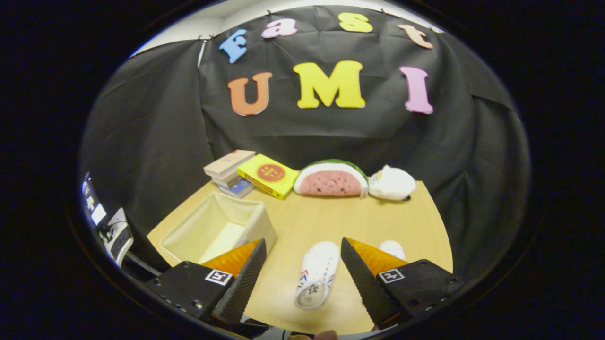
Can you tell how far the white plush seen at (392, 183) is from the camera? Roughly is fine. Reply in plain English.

In this image, the depth of the white plush seen at (392, 183) is roughly 50 centimeters.

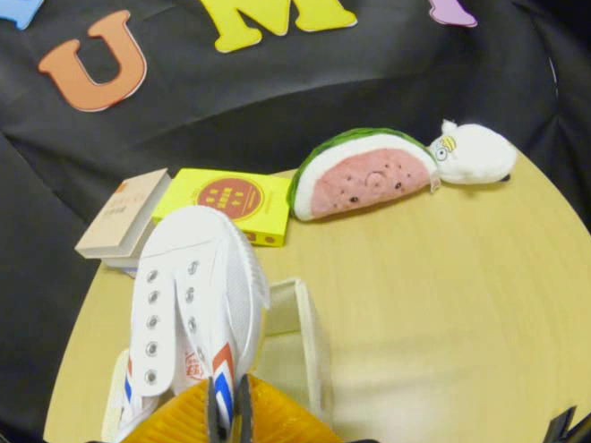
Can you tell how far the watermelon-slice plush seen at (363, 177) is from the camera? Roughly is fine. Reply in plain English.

In this image, the depth of the watermelon-slice plush seen at (363, 177) is roughly 50 centimeters.

